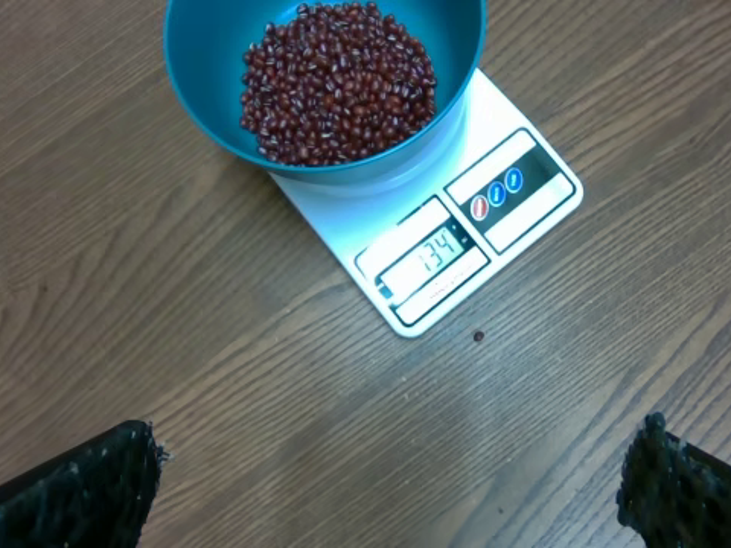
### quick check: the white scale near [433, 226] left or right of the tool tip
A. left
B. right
B.

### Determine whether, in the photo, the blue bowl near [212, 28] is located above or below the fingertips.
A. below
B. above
B.

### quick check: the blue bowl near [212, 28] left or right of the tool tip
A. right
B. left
B.

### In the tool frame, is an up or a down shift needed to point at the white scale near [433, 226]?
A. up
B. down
B.

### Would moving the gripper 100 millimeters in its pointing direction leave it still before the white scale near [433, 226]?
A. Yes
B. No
A.

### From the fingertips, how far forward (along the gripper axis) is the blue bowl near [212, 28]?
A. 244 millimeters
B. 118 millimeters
A.

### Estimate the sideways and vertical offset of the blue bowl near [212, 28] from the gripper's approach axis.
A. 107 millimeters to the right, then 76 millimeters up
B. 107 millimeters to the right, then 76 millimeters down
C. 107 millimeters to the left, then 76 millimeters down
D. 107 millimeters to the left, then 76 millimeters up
D.

